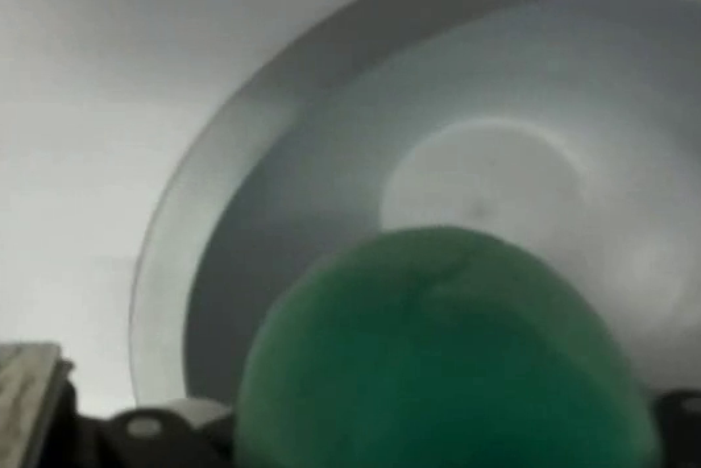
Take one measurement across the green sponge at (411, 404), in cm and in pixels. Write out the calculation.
Real size ~ 4.6 cm
Endpoints: (237, 404), (644, 404)
Size in the image = 644 - 237 = 407 px
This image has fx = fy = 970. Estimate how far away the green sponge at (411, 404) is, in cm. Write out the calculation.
Depth = focal length * real size / size in the image = 970 * 4.6 / 407 = 11.0 cm
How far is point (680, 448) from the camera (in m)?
0.114
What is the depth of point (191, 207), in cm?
17.4
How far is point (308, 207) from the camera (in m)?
0.176
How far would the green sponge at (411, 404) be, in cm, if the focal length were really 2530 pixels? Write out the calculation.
Depth = focal length * real size / size in the image = 2530 * 4.6 / 407 = 28.6 cm
